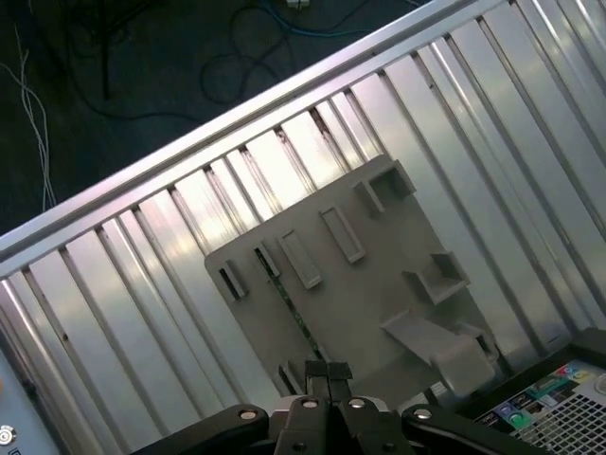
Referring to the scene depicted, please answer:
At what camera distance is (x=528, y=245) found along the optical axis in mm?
372

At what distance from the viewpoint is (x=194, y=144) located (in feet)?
1.199

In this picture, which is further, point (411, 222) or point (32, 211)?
point (32, 211)

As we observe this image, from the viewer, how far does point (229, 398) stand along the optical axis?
0.356 meters

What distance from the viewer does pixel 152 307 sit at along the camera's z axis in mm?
359

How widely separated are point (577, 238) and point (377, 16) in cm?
110.8

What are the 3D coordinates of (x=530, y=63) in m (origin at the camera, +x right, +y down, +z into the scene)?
(0.234, -0.173, 0.378)

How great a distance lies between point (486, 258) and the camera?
0.371m

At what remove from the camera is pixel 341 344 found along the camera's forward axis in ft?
1.163

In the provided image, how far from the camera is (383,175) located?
346 mm

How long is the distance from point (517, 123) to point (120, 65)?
3.930 feet

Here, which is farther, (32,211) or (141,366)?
(32,211)

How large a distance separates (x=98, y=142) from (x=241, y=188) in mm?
1015

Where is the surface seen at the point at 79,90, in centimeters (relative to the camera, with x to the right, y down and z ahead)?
(-70.1, -44.9, 117.0)

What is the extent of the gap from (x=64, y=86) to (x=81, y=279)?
1093 millimetres

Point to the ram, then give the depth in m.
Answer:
(295,312), 0.353 m

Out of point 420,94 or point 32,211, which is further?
point 32,211

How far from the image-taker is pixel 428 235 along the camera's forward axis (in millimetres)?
362
